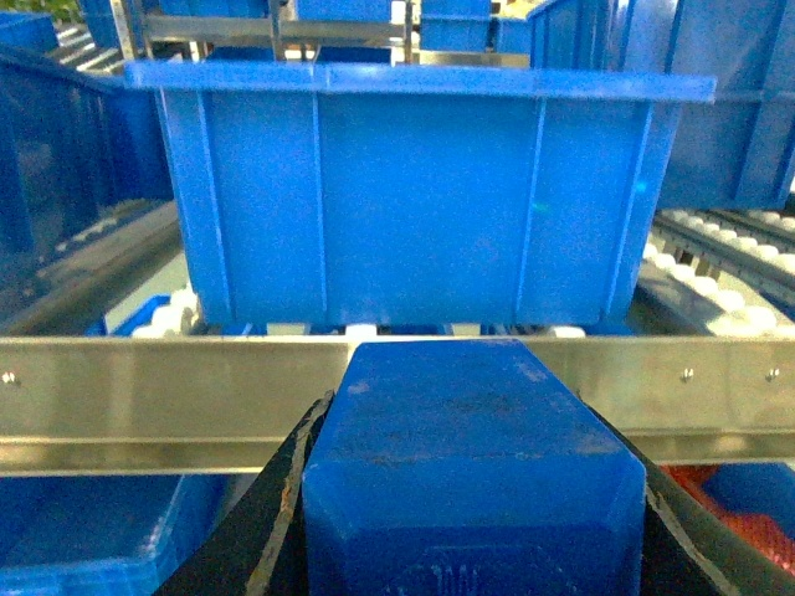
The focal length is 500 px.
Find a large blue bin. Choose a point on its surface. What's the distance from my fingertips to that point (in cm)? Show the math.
Where the fingertips would meet: pixel (452, 424), depth ≈ 10.0 cm
Large blue bin: pixel (349, 193), depth ≈ 32.0 cm
Ahead = object depth - fingertip depth = 32.0 - 10.0 = 22.0 cm
Right of the fingertips ≈ -4.6 cm
Down from the fingertips ≈ -9.8 cm
Straight-line distance = √(ahead² + right² + down²) = √(22.0² + (-4.6)² + (-9.8)²) = 24.5 cm
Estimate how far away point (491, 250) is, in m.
0.343
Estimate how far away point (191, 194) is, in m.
0.316
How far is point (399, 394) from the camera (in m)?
0.088
